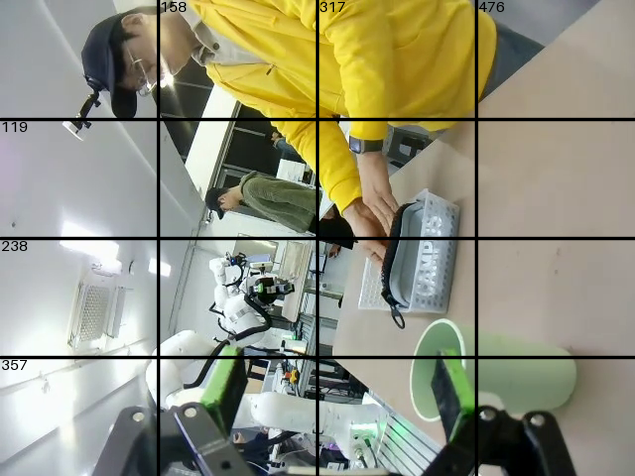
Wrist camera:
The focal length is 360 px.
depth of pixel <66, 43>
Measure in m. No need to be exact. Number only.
1.5

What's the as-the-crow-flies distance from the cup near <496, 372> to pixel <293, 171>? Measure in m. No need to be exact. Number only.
4.9

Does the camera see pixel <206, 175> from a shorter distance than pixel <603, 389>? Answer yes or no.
no

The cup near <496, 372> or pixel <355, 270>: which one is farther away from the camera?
pixel <355, 270>

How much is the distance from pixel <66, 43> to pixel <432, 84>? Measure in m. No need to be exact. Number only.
2.1

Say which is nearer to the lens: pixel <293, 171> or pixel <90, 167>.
pixel <90, 167>

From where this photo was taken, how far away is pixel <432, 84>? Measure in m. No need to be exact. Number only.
0.6

